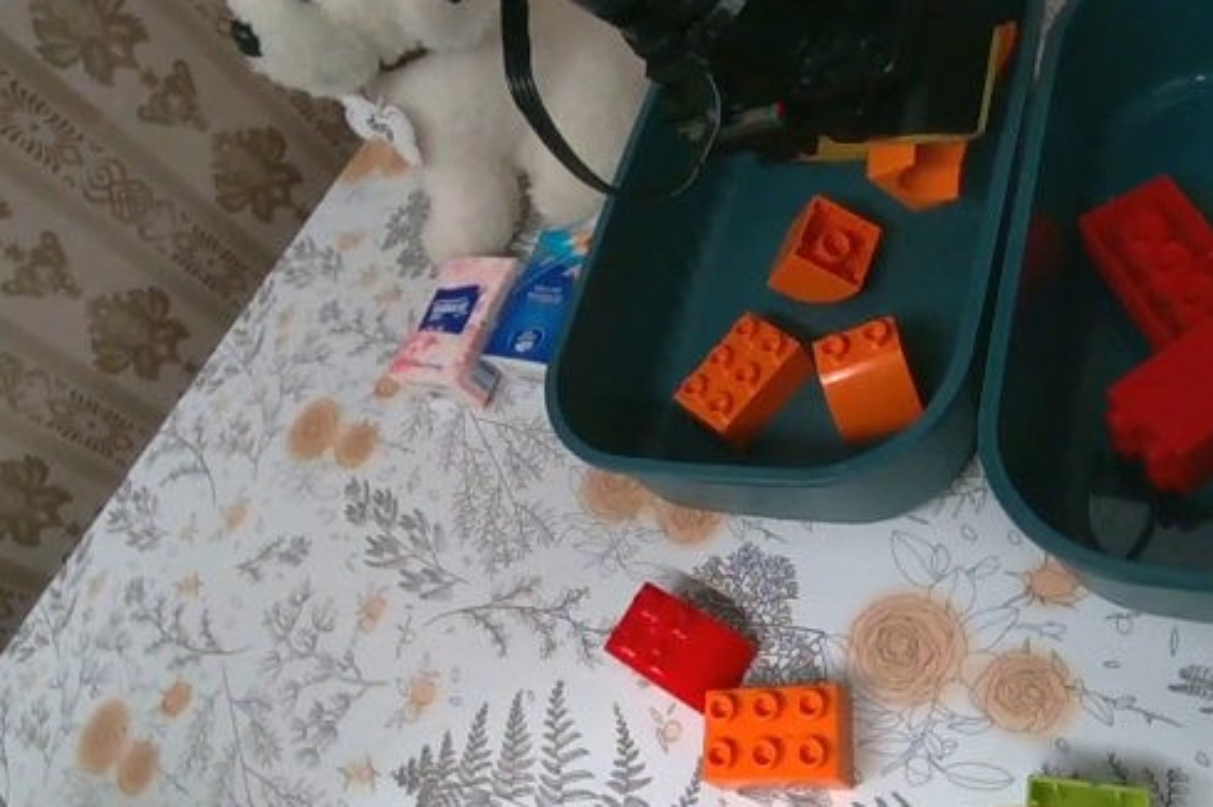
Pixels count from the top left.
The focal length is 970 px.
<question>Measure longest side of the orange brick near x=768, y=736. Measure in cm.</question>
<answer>4.9 cm</answer>
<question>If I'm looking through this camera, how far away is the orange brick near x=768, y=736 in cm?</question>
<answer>32.6 cm</answer>
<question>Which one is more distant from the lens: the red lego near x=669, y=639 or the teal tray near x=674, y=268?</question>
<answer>the teal tray</answer>
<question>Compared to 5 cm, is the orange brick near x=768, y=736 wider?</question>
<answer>no</answer>
